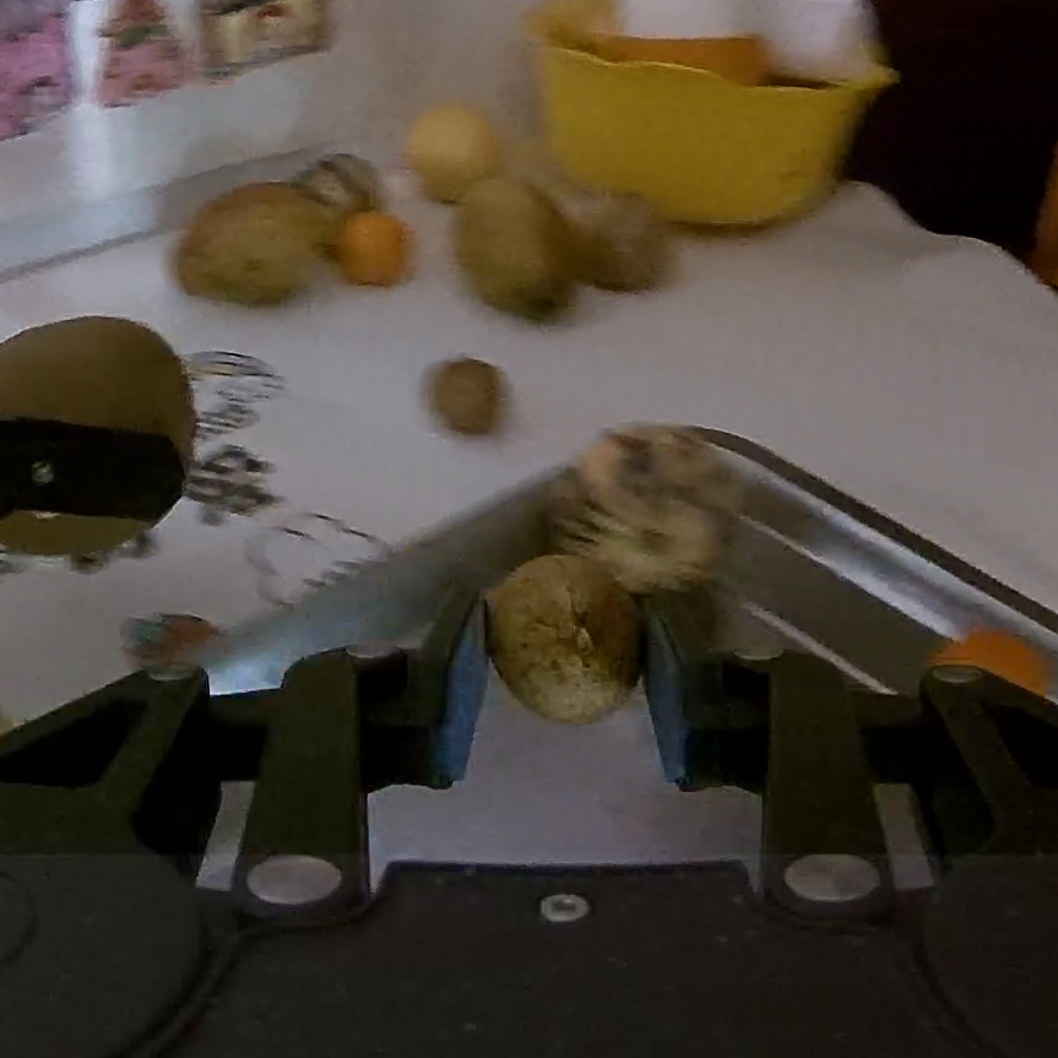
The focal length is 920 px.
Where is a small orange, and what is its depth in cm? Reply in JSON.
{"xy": [373, 244], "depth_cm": 41.8}
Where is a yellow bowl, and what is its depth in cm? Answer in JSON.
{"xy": [707, 150], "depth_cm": 45.0}
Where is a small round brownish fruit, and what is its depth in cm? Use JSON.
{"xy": [564, 631], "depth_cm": 12.6}
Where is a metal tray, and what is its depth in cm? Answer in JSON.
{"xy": [823, 576], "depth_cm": 28.7}
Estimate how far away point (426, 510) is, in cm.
30.5
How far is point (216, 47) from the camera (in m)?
0.419
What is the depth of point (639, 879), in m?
0.056
